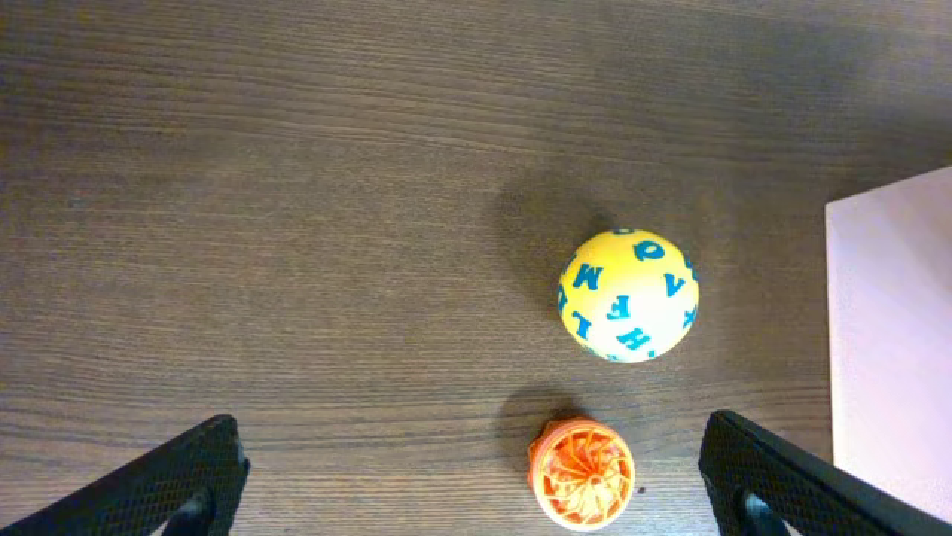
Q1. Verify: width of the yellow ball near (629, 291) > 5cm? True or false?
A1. true

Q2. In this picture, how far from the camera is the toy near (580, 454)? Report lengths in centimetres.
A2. 23.8cm

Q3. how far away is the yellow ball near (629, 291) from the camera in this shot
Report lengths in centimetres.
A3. 21.1cm

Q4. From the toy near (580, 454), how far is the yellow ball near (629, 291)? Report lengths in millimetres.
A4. 88mm

